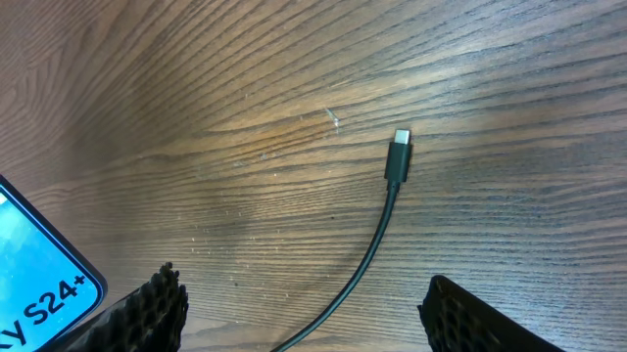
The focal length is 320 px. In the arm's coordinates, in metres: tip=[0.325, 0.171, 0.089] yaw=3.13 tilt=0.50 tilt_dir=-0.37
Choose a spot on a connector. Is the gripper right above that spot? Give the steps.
Connector: pixel (399, 152)
Spot straight below the gripper: (386, 202)
Offset right in the picture: about 0.005 m
Offset up in the picture: about 0.027 m
Picture right, in the arm's axes = (cos(yaw), sin(yaw)) = (cos(3.13), sin(3.13)) = (-1.000, 0.012)
Picture up, in the arm's axes = (-sin(yaw), cos(yaw)) = (-0.012, -1.000)
Move = offset right * picture right + offset up * picture up = 0.005 * (-1.000, 0.012) + 0.027 * (-0.012, -1.000) = (-0.005, -0.027) m
New position = tip + move = (0.325, 0.171) + (-0.005, -0.027) = (0.320, 0.144) m
Distance to move = sqrt((-0.005)^2 + (-0.027)^2) = 0.027 m
Lined up (within 0.02 m)? 0.027 >= 0.02, so no
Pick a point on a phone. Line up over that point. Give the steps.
Phone: pixel (53, 286)
Spot straight below the gripper: (386, 202)
Offset right in the picture: about -0.115 m
Offset up in the picture: about -0.024 m
Picture right, in the arm's axes = (cos(yaw), sin(yaw)) = (cos(3.13), sin(3.13)) = (-1.000, 0.012)
Picture up, in the arm's axes = (-sin(yaw), cos(yaw)) = (-0.012, -1.000)
Move = offset right * picture right + offset up * picture up = -0.115 * (-1.000, 0.012) + (-0.024) * (-0.012, -1.000) = (0.115, 0.023) m
New position = tip + move = (0.325, 0.171) + (0.115, 0.023) = (0.440, 0.194) m
Distance to move = sqrt(0.115^2 + 0.023^2) = 0.117 m
Already lined up (within 0.02 m)? 0.117 >= 0.02, so no
